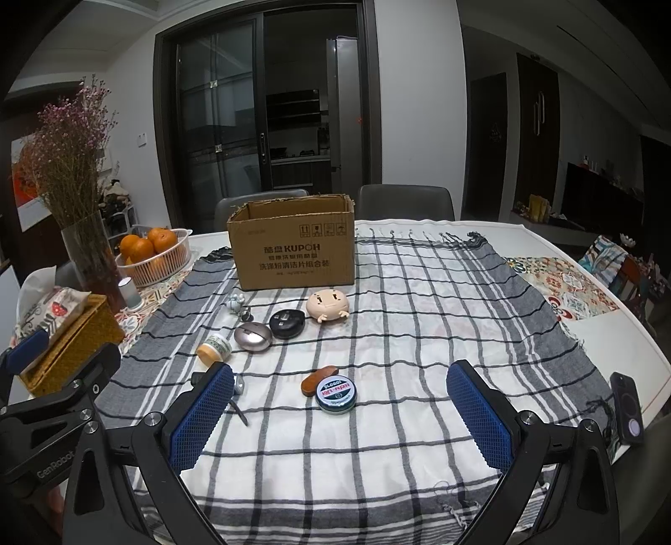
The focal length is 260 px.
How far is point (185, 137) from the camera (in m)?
1.39
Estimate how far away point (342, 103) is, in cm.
146.1
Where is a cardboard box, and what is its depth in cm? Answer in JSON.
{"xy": [285, 243], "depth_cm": 45.4}
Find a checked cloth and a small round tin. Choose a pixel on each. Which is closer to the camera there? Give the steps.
Checked cloth: at (397, 470), depth ≈ 21.3 cm
Small round tin: at (336, 392), depth ≈ 28.4 cm
Comparison: 21.3 < 28.4
Closer to the camera: checked cloth
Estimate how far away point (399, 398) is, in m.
0.29
